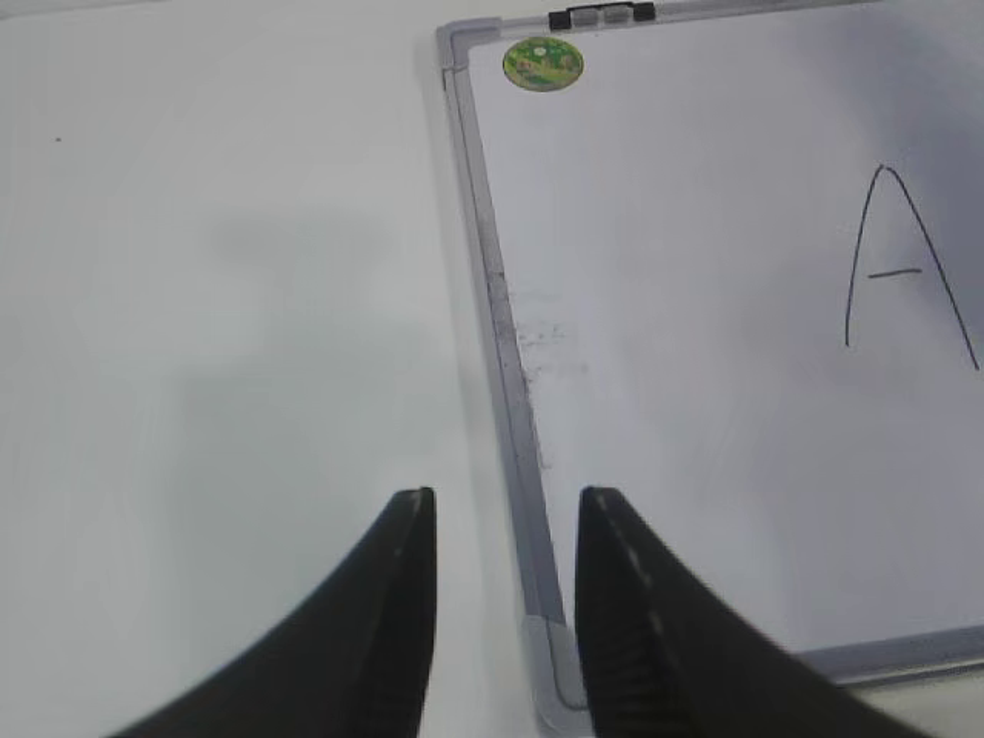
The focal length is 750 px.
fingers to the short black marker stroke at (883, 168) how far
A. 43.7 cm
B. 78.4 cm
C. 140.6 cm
A
